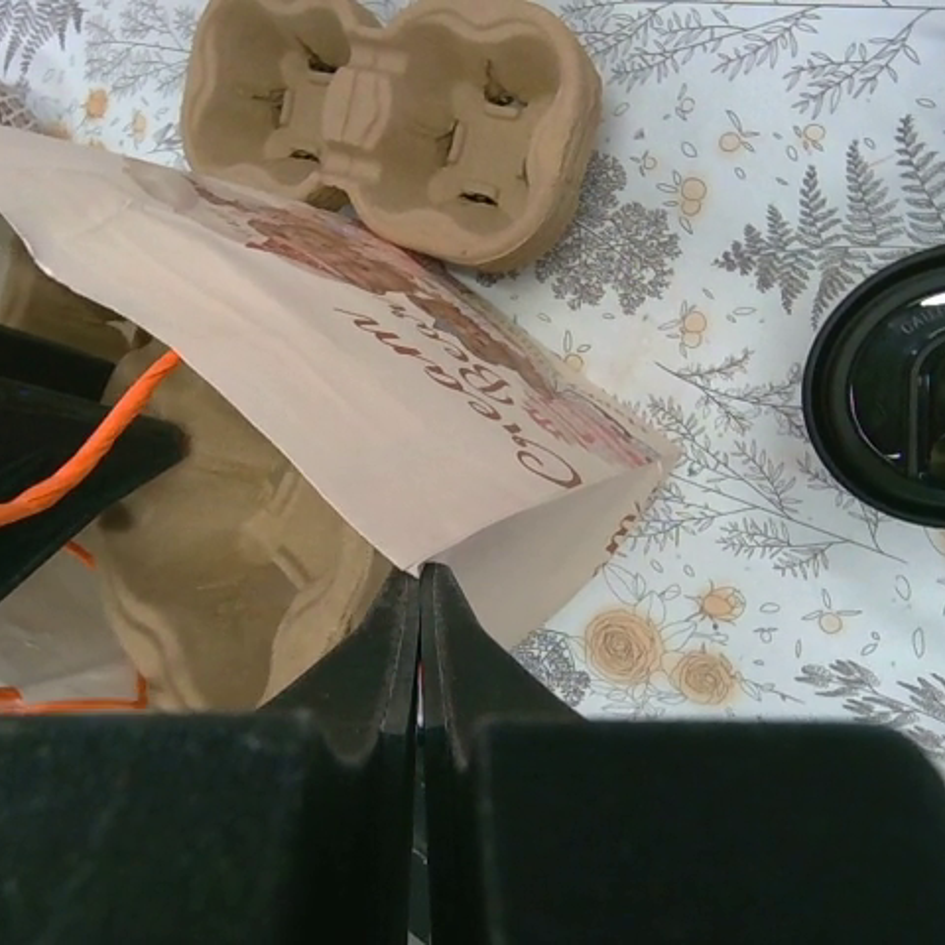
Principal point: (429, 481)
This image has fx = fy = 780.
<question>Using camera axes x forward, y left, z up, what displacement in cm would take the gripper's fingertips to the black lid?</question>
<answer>(8.3, -15.4, 5.4)</answer>
